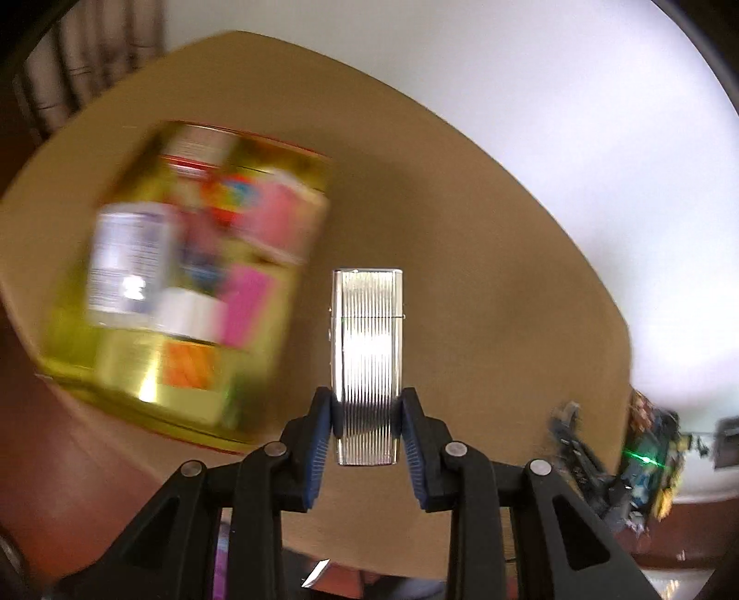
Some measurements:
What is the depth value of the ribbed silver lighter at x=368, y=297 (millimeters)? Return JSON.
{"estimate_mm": 109}
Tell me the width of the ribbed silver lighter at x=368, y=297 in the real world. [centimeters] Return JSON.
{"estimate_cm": 2.7}
